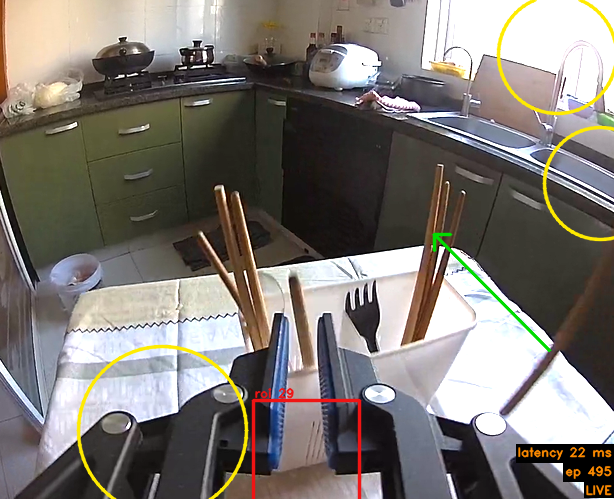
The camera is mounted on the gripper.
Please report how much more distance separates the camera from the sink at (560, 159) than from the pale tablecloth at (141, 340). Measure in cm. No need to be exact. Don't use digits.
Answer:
Sixty-one centimetres.
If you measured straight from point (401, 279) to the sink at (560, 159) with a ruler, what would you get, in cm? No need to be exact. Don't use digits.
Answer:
One hundred fifteen centimetres.
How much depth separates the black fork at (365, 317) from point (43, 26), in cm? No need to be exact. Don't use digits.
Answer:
Ninety-eight centimetres.
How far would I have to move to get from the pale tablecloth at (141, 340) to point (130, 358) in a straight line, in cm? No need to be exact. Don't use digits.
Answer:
Three centimetres.
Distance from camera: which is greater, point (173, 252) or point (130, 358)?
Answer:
Point (173, 252).
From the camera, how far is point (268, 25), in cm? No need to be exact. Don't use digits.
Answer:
Two hundred three centimetres.
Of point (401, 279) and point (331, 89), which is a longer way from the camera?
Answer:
Point (331, 89).
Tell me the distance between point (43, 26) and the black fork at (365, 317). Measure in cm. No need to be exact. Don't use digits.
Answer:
Two hundred fourteen centimetres.
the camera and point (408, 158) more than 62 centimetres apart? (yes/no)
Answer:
Yes.
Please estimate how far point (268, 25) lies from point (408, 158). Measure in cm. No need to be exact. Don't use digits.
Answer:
One hundred sixty-two centimetres.
